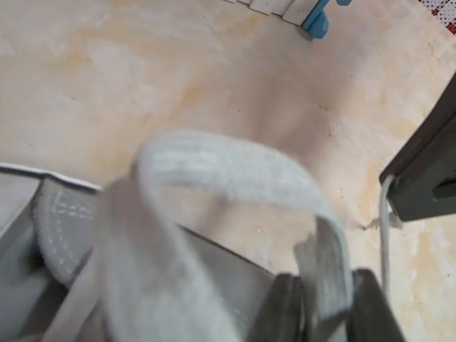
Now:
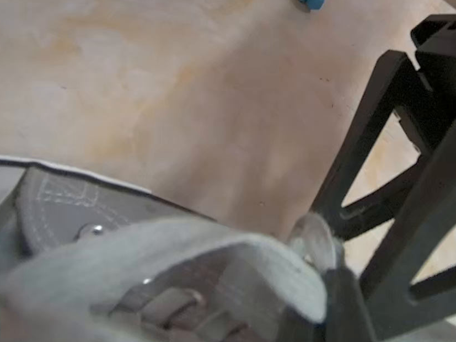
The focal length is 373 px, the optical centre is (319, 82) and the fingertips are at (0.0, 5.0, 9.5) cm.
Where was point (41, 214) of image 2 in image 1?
[57, 226]
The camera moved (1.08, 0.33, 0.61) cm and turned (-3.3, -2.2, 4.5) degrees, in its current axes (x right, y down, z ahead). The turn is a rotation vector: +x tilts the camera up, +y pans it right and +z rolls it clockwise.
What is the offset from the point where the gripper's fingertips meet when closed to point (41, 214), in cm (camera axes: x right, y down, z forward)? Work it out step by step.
Match in image 1: (57, 226)
Lens distortion: small
Without the rotation = (57, 226) rotated by (3.3, 2.2, -4.5) degrees = (94, 217)
Disparity in x = 94 − 41 = 53 px
Pixels from centre = 94 − 319 = -225 px
Depth = (focal length × move right − pixels from centre × move ahead) ÷ disparity = (373 × 1.08 − (-225) × 0.61) ÷ 53 = (402.84 − (-137.25)) ÷ 53 = 540.09 ÷ 53 = 10.2 cm
Right of the camera ≈ -7.6 cm
Down from the camera ≈ 3.4 cm
From the fingertips = (right, down, depth) − fingertips = (-7.6, 3.4, 10.2) − (0.0, 5.0, 9.5) = (-7.6, -1.6, 0.7) cm
Between the fingers? no
